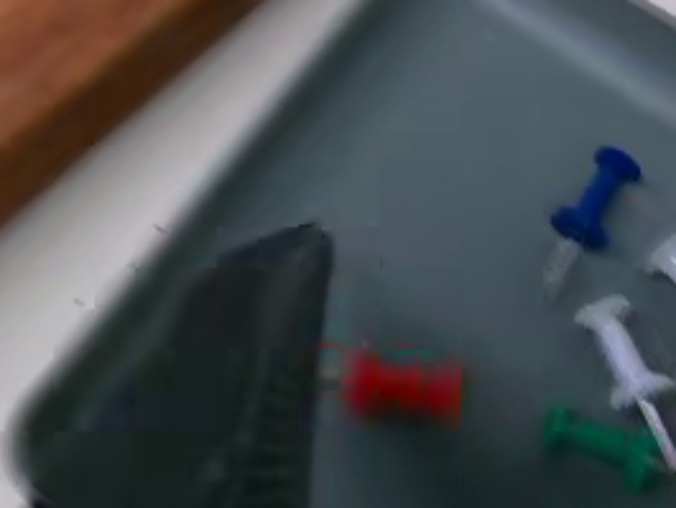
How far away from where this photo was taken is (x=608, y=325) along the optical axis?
0.414 feet

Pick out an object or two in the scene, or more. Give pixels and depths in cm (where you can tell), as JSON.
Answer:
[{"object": "dark grey tray", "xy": [462, 44]}, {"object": "red pushpin", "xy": [399, 386], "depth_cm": 12.5}]

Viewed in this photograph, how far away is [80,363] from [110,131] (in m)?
0.032

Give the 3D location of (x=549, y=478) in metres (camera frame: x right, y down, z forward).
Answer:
(0.026, 0.027, 0.123)

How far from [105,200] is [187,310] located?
0.049m

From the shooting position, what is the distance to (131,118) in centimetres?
13.4

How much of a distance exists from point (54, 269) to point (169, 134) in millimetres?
22

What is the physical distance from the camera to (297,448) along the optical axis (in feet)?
0.281

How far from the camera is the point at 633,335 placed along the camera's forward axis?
0.422 feet

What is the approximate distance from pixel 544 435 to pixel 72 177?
6.8 centimetres

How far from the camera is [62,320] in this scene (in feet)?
0.416

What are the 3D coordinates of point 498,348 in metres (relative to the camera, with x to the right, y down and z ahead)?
(0.020, 0.012, 0.128)

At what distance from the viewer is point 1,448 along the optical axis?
12.2 cm

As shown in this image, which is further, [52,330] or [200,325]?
[52,330]

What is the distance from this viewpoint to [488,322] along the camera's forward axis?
129 millimetres

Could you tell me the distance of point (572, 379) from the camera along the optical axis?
12.7 centimetres

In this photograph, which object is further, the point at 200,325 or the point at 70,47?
the point at 70,47
